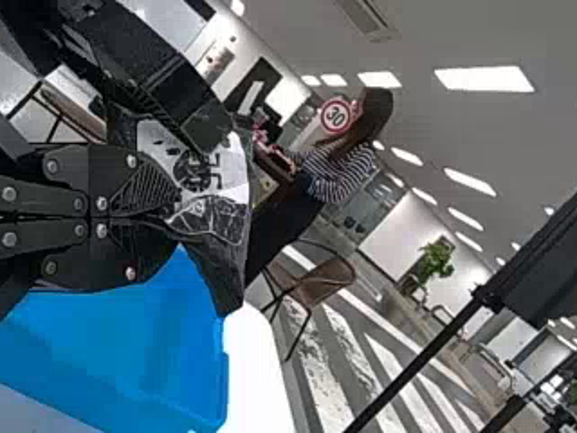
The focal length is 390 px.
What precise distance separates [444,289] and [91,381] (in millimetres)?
6194

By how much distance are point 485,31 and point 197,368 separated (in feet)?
11.39

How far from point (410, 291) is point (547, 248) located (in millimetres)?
4378

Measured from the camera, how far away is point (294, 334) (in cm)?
302.1

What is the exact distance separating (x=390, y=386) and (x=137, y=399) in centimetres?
170.6

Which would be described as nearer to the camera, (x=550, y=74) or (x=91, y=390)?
(x=91, y=390)

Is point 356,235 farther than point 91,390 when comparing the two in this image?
Yes

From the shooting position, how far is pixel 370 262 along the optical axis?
587.2 centimetres

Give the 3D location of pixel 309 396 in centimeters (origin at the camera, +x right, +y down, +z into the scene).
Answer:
(13.0, 111.9, 243.1)

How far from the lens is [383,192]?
18.994 feet

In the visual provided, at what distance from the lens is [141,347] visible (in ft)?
1.51

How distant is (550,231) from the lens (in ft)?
5.43

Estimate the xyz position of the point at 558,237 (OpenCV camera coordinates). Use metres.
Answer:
(1.178, 0.091, 1.659)

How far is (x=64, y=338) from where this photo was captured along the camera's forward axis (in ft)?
1.34

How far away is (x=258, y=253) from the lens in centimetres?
204.8

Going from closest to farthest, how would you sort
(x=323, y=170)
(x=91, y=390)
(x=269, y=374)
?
(x=91, y=390) → (x=269, y=374) → (x=323, y=170)

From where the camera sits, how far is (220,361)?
16.60 inches

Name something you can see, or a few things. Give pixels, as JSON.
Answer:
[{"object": "black-and-white plastic packet", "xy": [224, 202]}]
